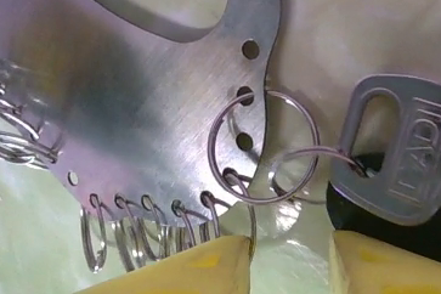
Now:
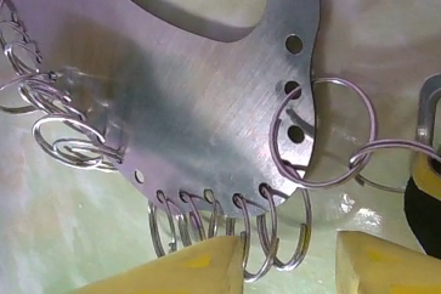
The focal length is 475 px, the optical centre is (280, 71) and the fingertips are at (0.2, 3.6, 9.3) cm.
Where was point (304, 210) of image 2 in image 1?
[248, 222]
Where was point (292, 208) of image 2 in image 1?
[232, 219]
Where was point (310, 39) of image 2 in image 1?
[267, 45]
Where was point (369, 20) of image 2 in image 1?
[317, 28]
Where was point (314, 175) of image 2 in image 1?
[257, 184]
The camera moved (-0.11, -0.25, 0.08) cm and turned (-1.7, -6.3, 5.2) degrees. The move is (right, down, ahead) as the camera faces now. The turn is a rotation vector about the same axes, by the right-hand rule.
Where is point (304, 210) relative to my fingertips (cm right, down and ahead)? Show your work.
Match in image 1: (248, 222)
Lens distortion: small
Corrected for the turn = (248, 222) rotated by (1.7, 6.3, -5.2) degrees = (313, 207)
Parallax in x = 313 − 304 = 9 px, too small to triangulate
Depth ≈ 11.1 cm
Right of the camera = (x − centre x) × depth ÷ focal length = (304 − 280) × 11.1 ÷ 475 = 0.6 cm
Down from the camera = (y − centre y) × depth ÷ focal length = (210 − 71) × 11.1 ÷ 475 = 3.2 cm
Offset = (right, down, depth) − fingertips = (0.6, 3.2, 11.1) − (0.2, 3.6, 9.3) = (0.4, -0.4, 1.8) cm
Between the fingers? no
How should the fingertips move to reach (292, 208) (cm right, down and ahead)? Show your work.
Match in image 1: (232, 219)
Lens distortion: small
Corrected for the turn = (232, 219) rotated by (1.7, 6.3, -5.2) degrees = (297, 205)
Parallax in x = 297 − 292 = 5 px, too small to triangulate
Depth ≈ 11.3 cm
Right of the camera = (x − centre x) × depth ÷ focal length = (292 − 280) × 11.3 ÷ 475 = 0.3 cm
Down from the camera = (y − centre y) × depth ÷ focal length = (208 − 71) × 11.3 ÷ 475 = 3.3 cm
Offset = (right, down, depth) − fingertips = (0.3, 3.3, 11.3) − (0.2, 3.6, 9.3) = (0.1, -0.3, 2.0) cm
Between the fingers? no
